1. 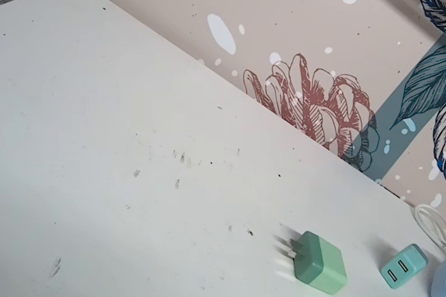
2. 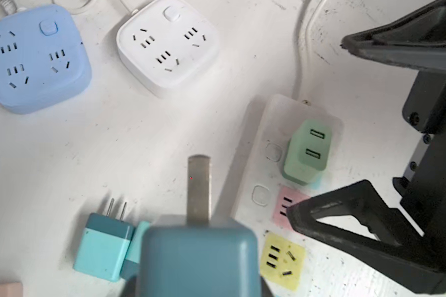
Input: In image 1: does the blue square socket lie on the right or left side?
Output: right
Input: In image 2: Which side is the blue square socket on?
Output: left
